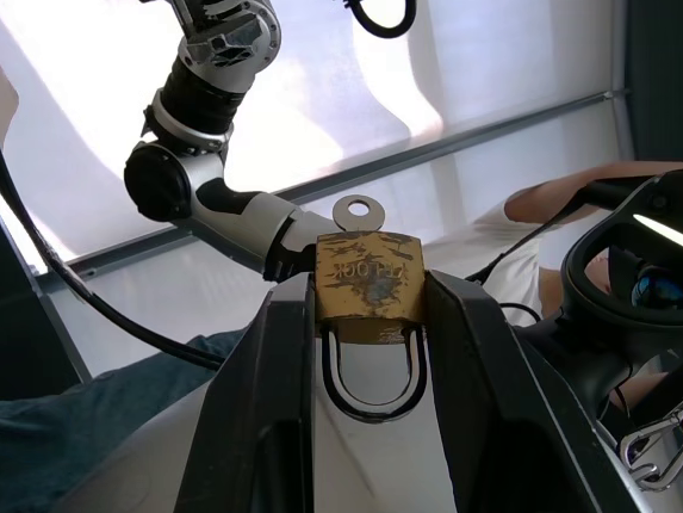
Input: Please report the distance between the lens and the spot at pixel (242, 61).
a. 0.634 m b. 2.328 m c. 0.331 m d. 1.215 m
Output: c. 0.331 m
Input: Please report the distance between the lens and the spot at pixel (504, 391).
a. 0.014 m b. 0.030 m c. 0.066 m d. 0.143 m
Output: c. 0.066 m
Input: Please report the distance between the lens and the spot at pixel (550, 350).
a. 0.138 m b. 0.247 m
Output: b. 0.247 m
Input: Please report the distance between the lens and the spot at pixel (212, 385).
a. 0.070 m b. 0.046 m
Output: a. 0.070 m
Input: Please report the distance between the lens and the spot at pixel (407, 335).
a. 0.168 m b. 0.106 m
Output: b. 0.106 m
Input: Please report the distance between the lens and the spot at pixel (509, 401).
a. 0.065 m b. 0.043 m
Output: a. 0.065 m
